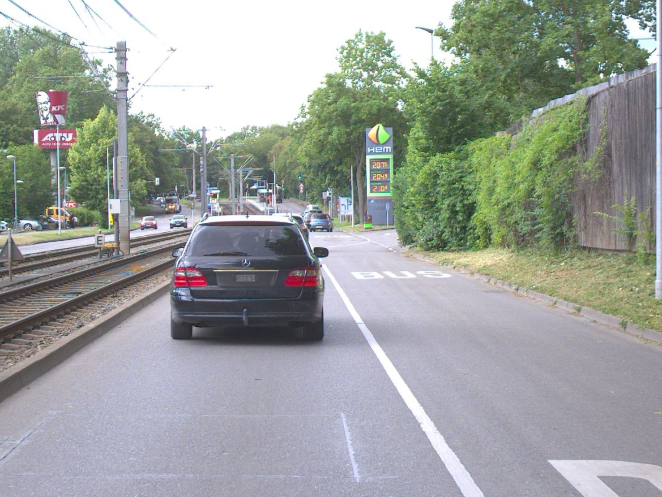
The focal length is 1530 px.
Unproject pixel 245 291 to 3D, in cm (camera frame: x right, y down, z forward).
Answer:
(-92, 46, 1650)

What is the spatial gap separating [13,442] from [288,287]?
682 centimetres

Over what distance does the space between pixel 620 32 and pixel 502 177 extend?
28.5 feet

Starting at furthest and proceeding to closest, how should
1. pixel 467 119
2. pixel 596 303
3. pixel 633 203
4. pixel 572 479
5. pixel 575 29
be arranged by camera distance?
pixel 467 119 > pixel 575 29 > pixel 633 203 > pixel 596 303 > pixel 572 479

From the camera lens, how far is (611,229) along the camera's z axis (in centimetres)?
2998

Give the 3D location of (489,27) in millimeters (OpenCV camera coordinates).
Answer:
(5297, -7338, 51371)

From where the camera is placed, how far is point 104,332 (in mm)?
17825

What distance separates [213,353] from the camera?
16.4 meters

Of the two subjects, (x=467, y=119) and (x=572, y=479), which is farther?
(x=467, y=119)

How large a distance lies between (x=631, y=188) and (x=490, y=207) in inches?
742

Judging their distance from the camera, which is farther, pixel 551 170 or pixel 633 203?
pixel 551 170

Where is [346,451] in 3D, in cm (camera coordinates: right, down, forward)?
(10, 128, 977)

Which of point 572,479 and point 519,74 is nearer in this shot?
point 572,479

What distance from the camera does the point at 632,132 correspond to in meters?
28.1

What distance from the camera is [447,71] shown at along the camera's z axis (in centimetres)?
5145

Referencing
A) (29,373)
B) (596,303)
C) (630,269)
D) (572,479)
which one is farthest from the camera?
(630,269)

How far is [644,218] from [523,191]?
9782 millimetres

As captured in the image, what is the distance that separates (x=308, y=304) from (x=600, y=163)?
14.2m

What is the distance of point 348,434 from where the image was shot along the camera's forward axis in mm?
10629

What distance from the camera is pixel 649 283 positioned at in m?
23.6

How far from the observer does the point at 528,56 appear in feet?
167

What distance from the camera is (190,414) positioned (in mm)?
11552

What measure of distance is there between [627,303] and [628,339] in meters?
3.44
